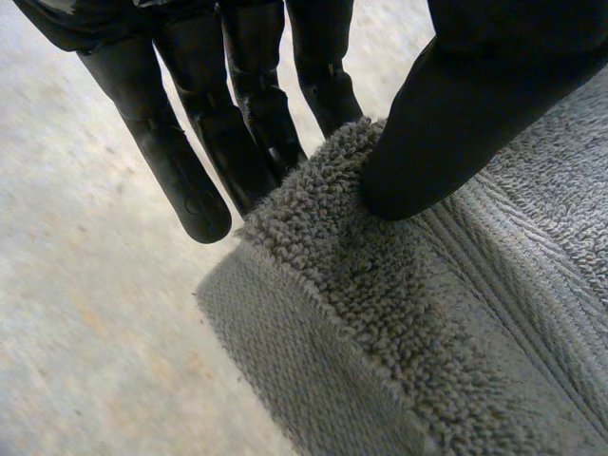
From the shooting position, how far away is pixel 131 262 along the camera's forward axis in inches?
27.56

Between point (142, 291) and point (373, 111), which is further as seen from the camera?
point (373, 111)

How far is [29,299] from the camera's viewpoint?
2.161 feet

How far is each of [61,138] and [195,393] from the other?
1.858ft

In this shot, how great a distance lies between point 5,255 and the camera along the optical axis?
67.3 centimetres

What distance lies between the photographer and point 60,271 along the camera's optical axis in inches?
26.73

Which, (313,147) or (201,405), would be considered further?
(313,147)

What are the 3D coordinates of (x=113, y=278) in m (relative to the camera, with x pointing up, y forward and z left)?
(-0.088, 0.688, 0.355)

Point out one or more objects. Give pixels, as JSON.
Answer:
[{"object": "grey towel", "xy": [380, 314]}]

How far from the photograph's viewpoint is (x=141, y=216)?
2.379 feet

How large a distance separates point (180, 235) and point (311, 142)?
0.339m

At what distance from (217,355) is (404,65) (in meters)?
0.791

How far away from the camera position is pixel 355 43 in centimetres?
91.3

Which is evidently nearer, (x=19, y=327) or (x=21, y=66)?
(x=19, y=327)

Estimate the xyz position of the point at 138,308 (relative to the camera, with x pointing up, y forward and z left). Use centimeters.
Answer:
(-14.1, 68.0, 30.5)

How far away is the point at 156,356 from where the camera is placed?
662 millimetres

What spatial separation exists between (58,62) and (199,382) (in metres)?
0.725

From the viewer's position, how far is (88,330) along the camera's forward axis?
65.9 cm
